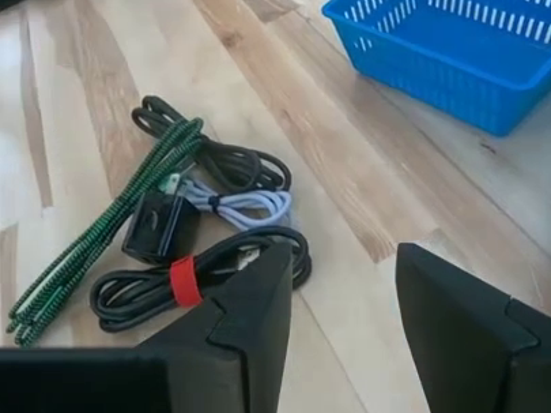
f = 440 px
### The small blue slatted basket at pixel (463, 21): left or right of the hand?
Right.

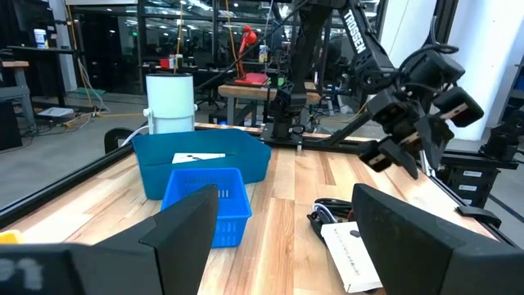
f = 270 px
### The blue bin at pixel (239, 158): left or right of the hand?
Left.

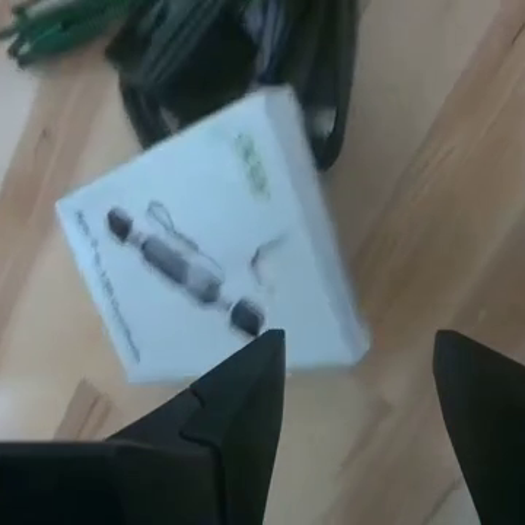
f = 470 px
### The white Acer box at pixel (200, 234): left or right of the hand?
Left.

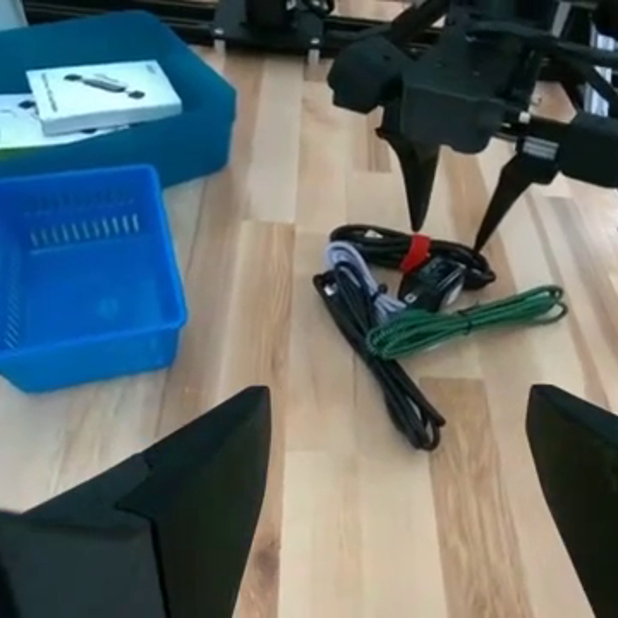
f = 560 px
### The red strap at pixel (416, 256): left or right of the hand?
Right.

